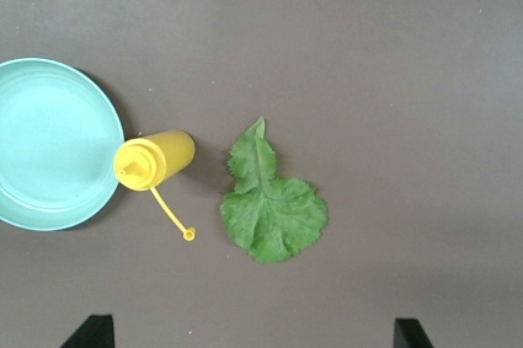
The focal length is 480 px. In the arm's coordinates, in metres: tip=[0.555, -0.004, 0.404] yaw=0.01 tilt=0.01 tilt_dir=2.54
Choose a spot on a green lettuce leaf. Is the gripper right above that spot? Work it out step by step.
Green lettuce leaf: pixel (275, 215)
Spot straight below the gripper: (280, 168)
Error right in the picture ≈ -0.008 m
Error up in the picture ≈ -0.054 m
Picture right, in the arm's axes = (cos(yaw), sin(yaw)) = (cos(0.01), sin(0.01)) = (1.000, 0.010)
Picture up, in the arm's axes = (-sin(yaw), cos(yaw)) = (-0.010, 1.000)
Move = error right * picture right + error up * picture up = -0.008 * (1.000, 0.010) + (-0.054) * (-0.010, 1.000) = (-0.007, -0.054) m
Goal = tip + move = (0.555, -0.004) + (-0.007, -0.054) = (0.548, -0.058) m
Length of the move = sqrt((-0.007)^2 + (-0.054)^2) = 0.054 m
Lined up (within 0.02 m)? 0.054 >= 0.02, so no
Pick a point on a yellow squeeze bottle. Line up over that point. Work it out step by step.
Yellow squeeze bottle: pixel (145, 160)
Spot straight below the gripper: (280, 168)
Error right in the picture ≈ -0.114 m
Error up in the picture ≈ 0.030 m
Picture right, in the arm's axes = (cos(yaw), sin(yaw)) = (cos(0.01), sin(0.01)) = (1.000, 0.010)
Picture up, in the arm's axes = (-sin(yaw), cos(yaw)) = (-0.010, 1.000)
Move = error right * picture right + error up * picture up = -0.114 * (1.000, 0.010) + 0.030 * (-0.010, 1.000) = (-0.114, 0.029) m
Goal = tip + move = (0.555, -0.004) + (-0.114, 0.029) = (0.441, 0.025) m
Length of the move = sqrt((-0.114)^2 + 0.029^2) = 0.118 m
Lined up to begin with (within 0.02 m)? 0.118 >= 0.02, so no
